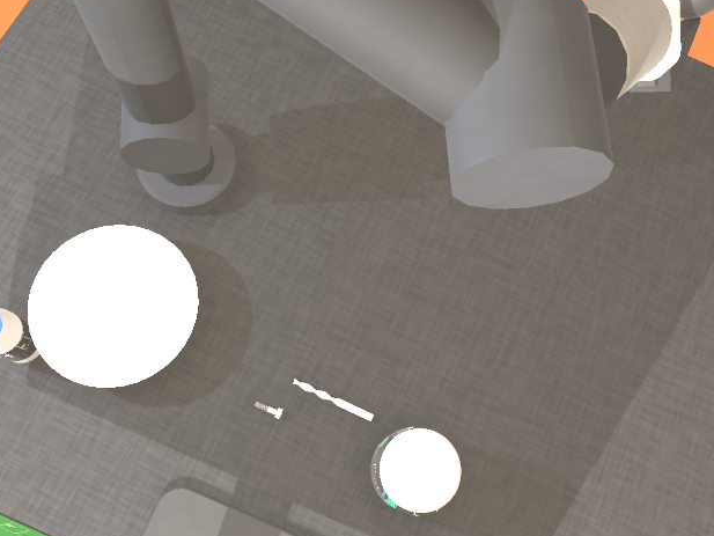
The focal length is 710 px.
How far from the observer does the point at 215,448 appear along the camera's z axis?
79.4 cm

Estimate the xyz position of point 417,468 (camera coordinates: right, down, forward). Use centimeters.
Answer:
(6.0, 19.9, 70.8)

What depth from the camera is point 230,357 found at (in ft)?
2.698

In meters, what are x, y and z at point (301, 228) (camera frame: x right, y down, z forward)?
(-0.067, -0.048, 0.869)

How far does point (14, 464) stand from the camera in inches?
30.65

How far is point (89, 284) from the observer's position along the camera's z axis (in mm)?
828

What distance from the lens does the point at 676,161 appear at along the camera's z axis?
0.922 metres

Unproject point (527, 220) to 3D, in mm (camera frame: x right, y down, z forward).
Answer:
(213, -59, 888)

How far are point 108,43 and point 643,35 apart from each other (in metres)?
0.394

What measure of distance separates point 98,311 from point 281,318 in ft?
0.683

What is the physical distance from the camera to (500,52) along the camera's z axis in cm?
36.8

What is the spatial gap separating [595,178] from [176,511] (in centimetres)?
58.2

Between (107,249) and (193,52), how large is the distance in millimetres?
286

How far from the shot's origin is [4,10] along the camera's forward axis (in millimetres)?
1831

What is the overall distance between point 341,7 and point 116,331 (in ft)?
1.848

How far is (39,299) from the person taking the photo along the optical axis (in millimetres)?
788

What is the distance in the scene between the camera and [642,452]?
0.819m
